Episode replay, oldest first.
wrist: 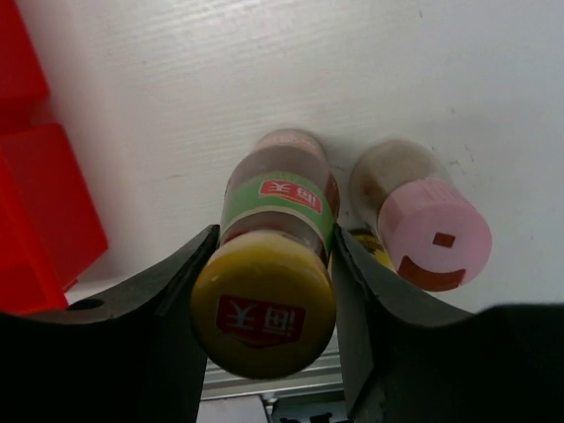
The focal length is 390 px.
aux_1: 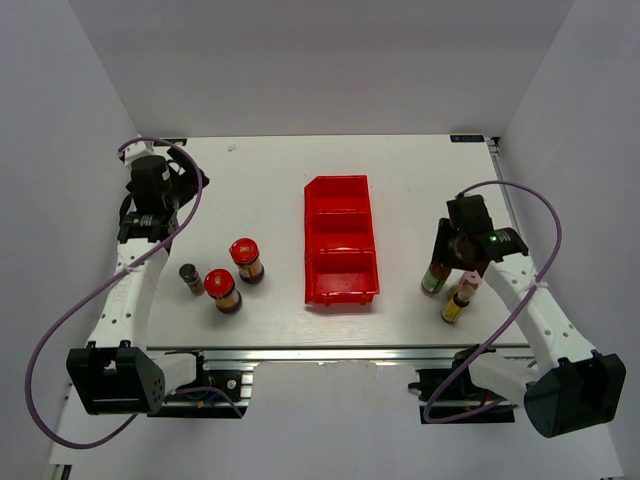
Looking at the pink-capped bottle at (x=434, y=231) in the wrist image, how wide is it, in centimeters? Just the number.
4.5

